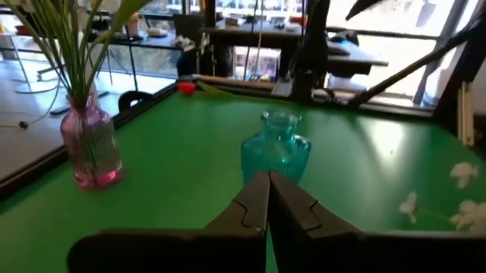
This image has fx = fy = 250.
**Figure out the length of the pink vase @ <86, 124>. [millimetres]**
111 millimeters

